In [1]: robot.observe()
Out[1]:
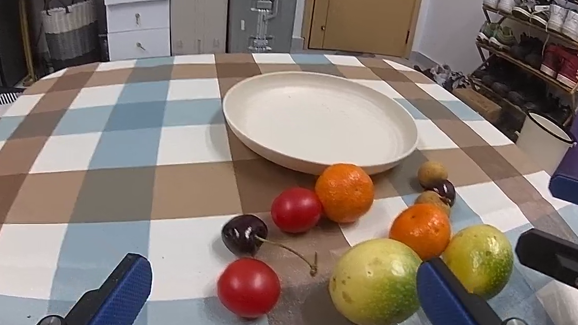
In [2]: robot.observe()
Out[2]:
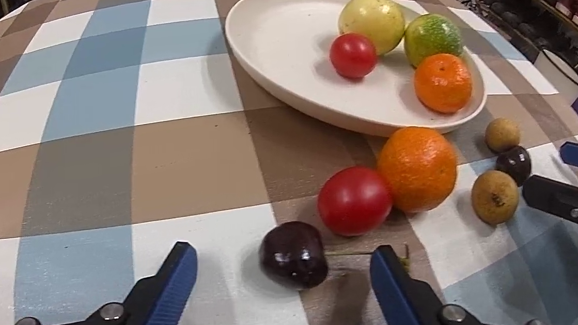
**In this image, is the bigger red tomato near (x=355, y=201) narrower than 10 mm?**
Nope

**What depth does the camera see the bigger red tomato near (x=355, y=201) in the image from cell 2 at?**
140 mm

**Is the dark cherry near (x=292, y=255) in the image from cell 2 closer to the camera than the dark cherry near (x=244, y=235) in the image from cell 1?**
Yep

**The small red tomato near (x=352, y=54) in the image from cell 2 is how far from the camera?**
216 mm

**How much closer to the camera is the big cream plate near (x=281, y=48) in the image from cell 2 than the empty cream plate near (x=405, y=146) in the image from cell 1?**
67 mm

